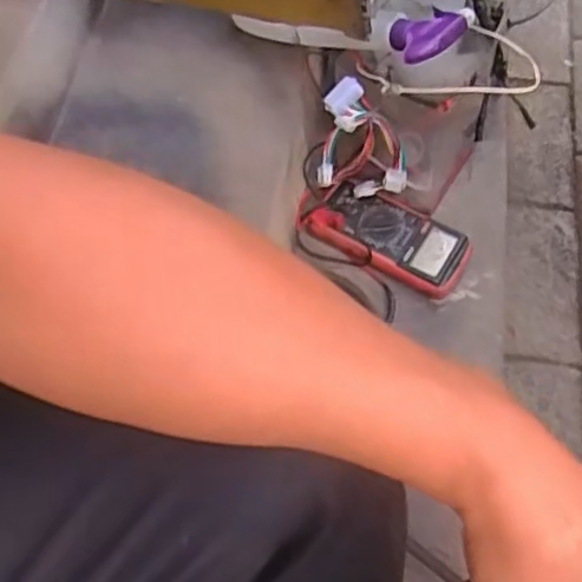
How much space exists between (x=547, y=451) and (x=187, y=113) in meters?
0.646

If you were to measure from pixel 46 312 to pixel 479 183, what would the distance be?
740 mm

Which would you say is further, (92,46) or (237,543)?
(92,46)

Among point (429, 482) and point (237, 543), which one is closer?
point (429, 482)

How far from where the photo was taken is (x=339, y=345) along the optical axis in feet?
0.937

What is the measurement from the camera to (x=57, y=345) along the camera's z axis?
0.281 m

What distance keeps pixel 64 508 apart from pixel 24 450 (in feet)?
0.097

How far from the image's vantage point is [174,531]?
33.5cm

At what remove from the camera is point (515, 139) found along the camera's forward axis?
1.130m

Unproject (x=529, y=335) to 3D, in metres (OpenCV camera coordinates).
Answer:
(0.334, 0.063, 1.031)

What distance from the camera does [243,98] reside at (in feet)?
2.745

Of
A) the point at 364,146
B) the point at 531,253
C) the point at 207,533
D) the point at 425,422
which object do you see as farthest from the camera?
the point at 531,253

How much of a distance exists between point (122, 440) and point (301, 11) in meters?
0.450

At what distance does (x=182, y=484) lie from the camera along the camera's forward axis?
1.073ft

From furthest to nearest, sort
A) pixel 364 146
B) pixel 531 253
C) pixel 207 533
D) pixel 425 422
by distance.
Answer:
pixel 531 253, pixel 364 146, pixel 207 533, pixel 425 422

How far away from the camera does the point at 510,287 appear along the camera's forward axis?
1.032 m

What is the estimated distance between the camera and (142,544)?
0.337 metres

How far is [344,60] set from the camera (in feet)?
2.621

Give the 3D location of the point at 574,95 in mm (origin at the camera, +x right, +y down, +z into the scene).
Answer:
(467, -322, 1174)

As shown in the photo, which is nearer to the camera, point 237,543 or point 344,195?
point 237,543

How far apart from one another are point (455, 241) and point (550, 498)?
593 millimetres

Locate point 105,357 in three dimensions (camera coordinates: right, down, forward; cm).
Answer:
(-6.5, 2.3, 28.0)

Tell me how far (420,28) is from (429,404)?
51.1 centimetres
